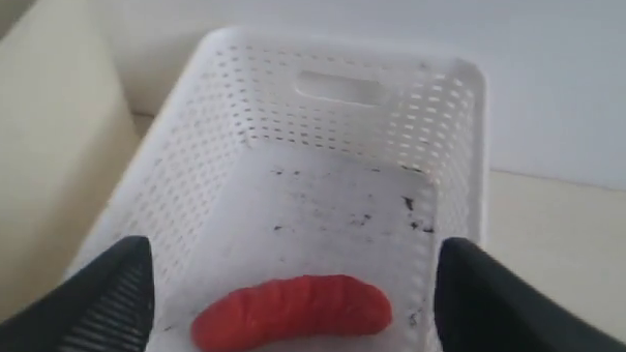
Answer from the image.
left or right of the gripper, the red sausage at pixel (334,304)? right
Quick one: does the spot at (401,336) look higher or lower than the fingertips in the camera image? lower
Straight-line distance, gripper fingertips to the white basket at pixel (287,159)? 20.2 centimetres
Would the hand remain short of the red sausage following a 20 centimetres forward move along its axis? no
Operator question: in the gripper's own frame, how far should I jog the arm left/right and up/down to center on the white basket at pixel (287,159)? 0.3 centimetres left, then 5.5 centimetres down
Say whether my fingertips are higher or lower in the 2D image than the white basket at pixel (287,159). lower
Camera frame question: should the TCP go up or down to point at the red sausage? down
